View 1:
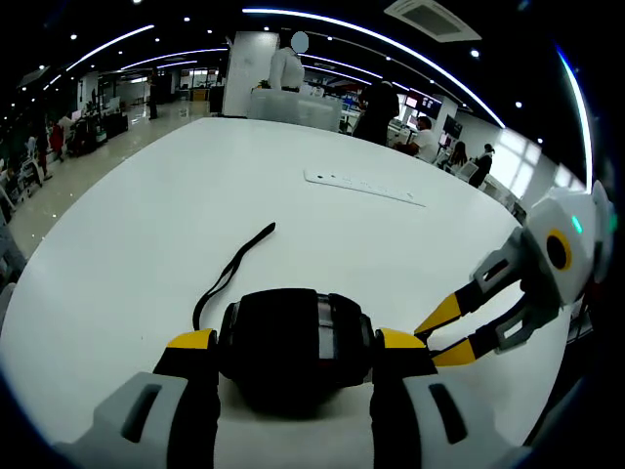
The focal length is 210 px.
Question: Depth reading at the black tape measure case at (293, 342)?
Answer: The depth is 7.4 centimeters.

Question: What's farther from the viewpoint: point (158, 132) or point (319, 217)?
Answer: Probably point (158, 132).

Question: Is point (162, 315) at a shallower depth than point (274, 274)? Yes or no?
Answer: yes

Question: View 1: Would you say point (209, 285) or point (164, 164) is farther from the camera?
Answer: Point (164, 164) is more distant.

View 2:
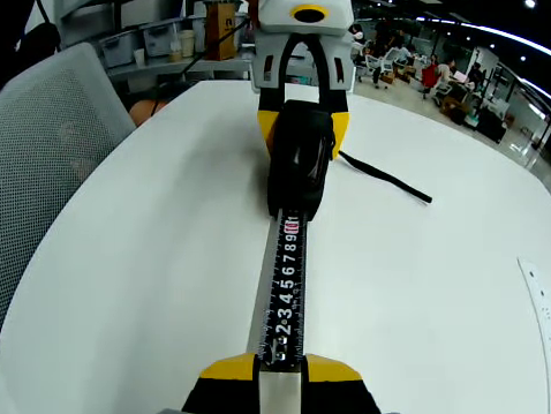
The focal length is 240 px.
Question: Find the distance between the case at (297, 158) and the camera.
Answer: It's 17.4 centimeters away.

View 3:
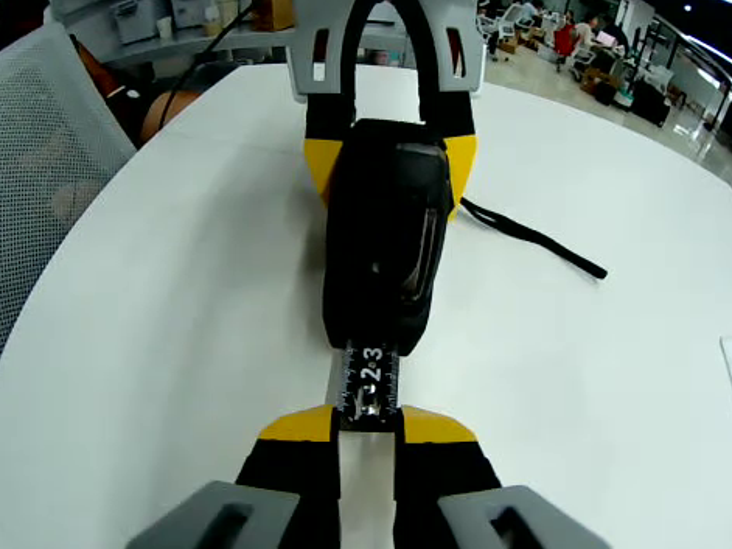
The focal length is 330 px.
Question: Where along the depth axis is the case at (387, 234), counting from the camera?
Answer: The camera is 11.1 centimeters from the case at (387, 234).

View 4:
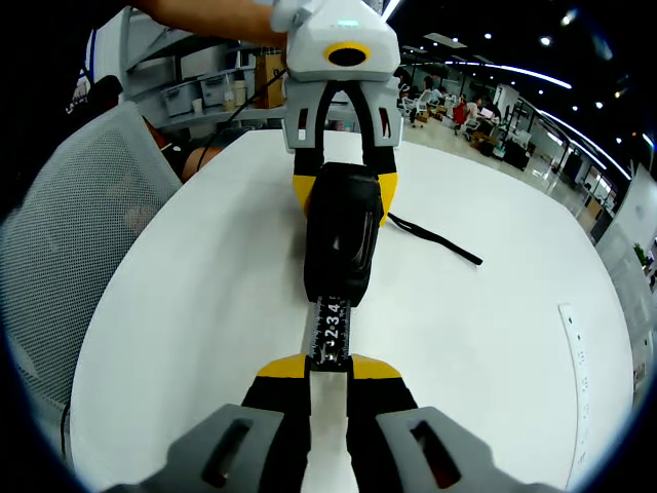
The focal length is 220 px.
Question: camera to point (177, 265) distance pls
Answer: About 17.6 centimeters.

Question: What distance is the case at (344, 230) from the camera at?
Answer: I'd say 12.4 centimeters.

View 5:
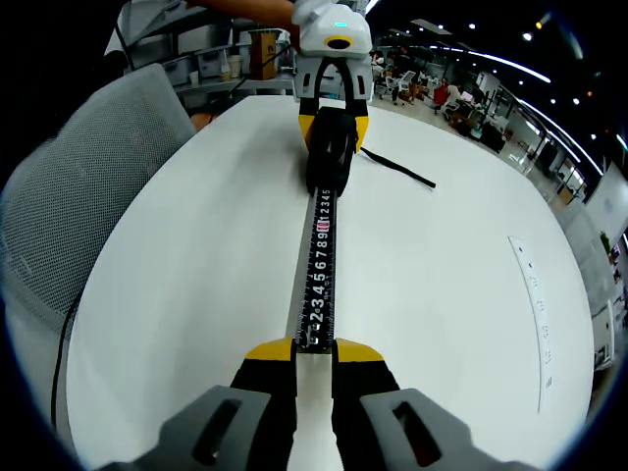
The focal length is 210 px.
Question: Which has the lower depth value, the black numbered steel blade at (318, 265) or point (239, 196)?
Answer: The black numbered steel blade at (318, 265), by the look of it.

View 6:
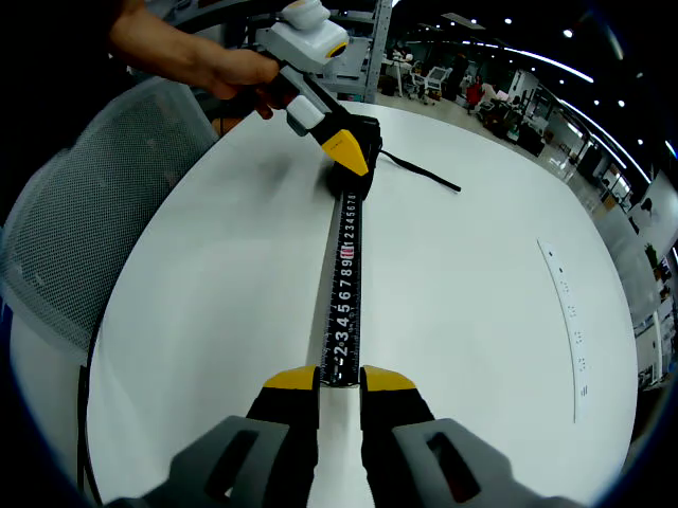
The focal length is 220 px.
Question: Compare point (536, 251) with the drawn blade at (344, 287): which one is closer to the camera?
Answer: Pretty sure it's the drawn blade at (344, 287).

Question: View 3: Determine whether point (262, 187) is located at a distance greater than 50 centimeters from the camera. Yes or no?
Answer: no

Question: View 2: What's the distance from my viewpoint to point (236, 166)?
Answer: Looks like 26.4 centimeters.

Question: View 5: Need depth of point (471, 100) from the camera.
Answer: 266.1 centimeters from the camera.

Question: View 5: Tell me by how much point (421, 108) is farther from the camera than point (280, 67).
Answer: 234.6 centimeters behind.

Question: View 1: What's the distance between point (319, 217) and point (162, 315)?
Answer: roughly 23.2 centimeters

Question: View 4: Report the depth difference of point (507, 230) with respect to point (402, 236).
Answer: Estimated 4.0 centimeters.

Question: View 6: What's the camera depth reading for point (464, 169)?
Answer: Roughly 35.0 centimeters from the viewpoint.

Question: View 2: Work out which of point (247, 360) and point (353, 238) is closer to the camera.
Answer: Point (247, 360), by the look of it.

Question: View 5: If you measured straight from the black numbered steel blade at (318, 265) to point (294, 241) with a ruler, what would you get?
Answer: About 4.3 centimeters apart.

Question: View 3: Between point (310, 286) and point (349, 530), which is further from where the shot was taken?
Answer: Point (310, 286), by depth.

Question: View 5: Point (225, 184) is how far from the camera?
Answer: The camera is 22.5 centimeters from point (225, 184).

